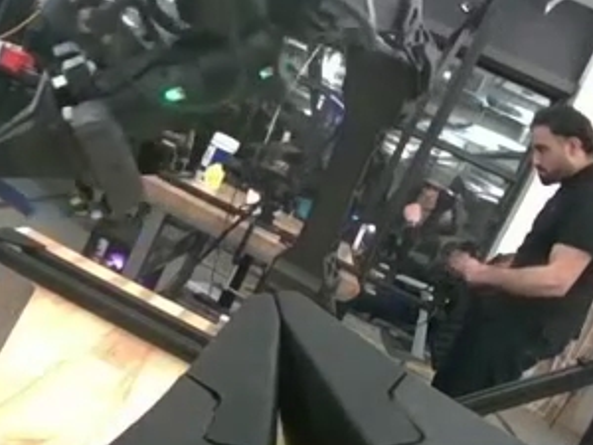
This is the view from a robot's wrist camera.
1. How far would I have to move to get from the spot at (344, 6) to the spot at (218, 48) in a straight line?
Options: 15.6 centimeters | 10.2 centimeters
10.2 centimeters
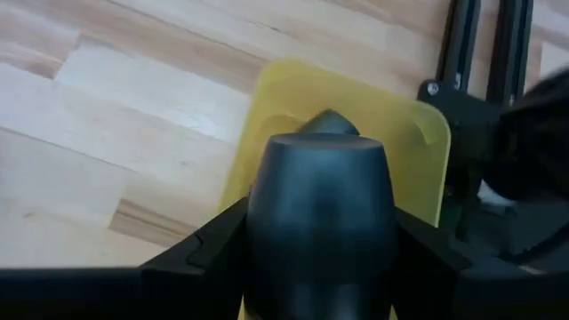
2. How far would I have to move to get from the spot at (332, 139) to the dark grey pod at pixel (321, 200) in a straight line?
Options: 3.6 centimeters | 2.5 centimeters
2.5 centimeters
